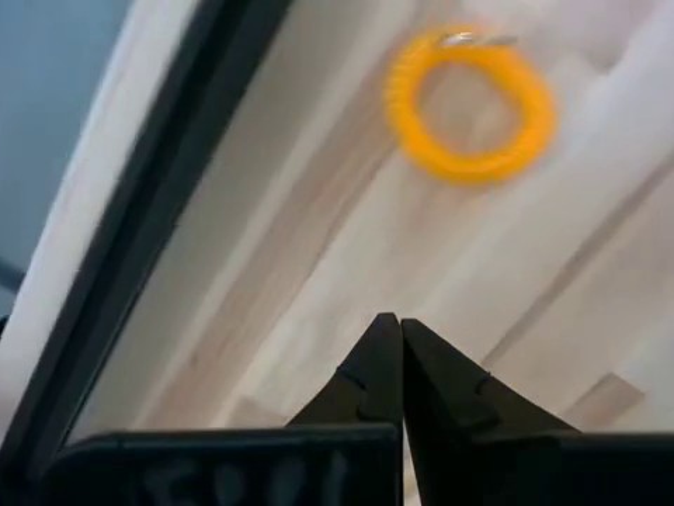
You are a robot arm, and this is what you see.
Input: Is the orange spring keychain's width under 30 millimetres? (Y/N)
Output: N
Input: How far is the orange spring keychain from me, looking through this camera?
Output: 182 millimetres from the camera.
